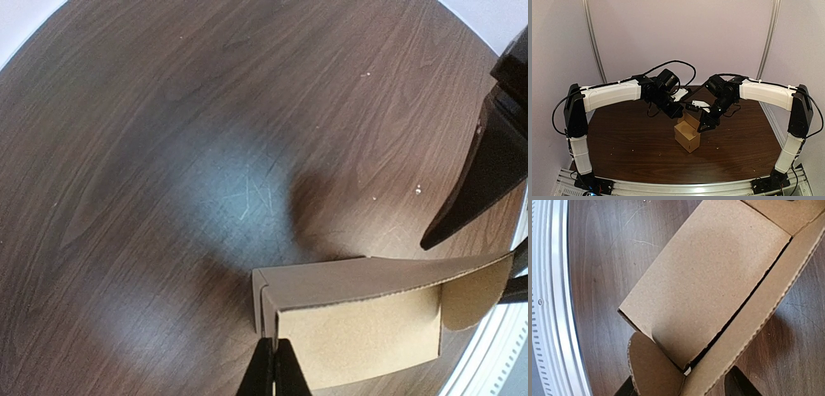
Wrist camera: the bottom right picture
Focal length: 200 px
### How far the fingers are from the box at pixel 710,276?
approx. 6.3 cm

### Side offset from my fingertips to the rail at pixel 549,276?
22.2 cm to the left

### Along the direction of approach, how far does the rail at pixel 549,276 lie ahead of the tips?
approx. 19.1 cm

